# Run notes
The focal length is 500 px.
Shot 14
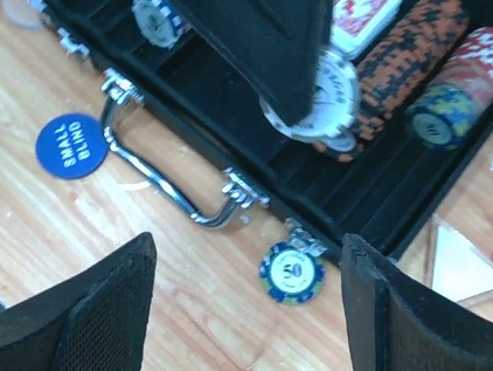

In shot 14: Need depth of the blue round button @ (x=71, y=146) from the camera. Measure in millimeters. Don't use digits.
three hundred thirty-four millimetres
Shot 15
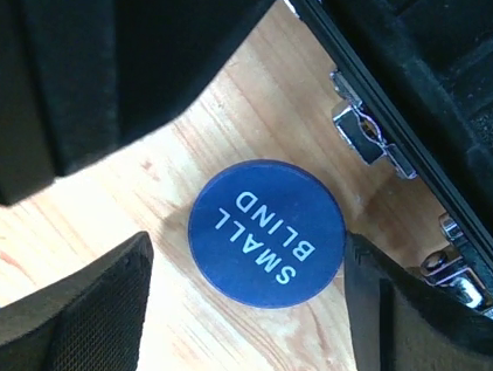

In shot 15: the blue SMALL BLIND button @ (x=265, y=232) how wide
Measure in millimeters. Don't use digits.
forty-seven millimetres
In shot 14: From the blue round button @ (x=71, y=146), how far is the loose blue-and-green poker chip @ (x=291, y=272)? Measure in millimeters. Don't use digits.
one hundred sixty-seven millimetres
